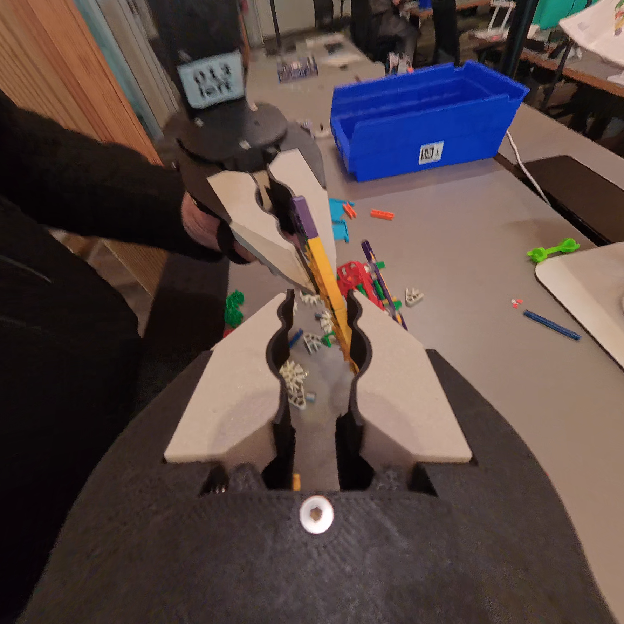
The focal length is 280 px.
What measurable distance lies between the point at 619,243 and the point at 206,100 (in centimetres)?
49.5

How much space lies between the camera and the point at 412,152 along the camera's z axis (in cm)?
50.5

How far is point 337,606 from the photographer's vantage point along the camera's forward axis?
0.126 feet

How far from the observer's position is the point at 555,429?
0.24 meters

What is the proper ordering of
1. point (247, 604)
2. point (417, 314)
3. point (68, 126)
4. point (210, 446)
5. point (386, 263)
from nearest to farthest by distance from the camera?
point (247, 604) < point (210, 446) < point (417, 314) < point (386, 263) < point (68, 126)

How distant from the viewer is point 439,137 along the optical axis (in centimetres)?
48.8

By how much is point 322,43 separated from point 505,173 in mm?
2522

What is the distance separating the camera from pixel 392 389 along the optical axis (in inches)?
3.05

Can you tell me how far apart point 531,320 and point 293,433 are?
0.946 ft

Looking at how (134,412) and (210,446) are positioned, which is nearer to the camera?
(210,446)

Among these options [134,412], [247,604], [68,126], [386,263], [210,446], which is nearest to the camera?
[247,604]

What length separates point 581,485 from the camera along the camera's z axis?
21.4 cm

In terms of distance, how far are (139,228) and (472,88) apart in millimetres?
670

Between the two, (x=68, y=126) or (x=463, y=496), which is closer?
(x=463, y=496)

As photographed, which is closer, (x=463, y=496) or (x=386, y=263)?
(x=463, y=496)

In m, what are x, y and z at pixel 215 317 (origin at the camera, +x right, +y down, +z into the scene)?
(-0.121, 0.008, 0.363)

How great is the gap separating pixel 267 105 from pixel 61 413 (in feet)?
0.93

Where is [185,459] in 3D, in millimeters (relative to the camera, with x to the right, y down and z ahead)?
(-27, 33, 62)

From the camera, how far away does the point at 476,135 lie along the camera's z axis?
492 mm

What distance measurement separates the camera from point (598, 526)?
0.20 m

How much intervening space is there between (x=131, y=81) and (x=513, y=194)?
4.57 m

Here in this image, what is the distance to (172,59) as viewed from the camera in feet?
0.56

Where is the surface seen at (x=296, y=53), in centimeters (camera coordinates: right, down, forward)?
(-10.2, -185.1, 208.5)
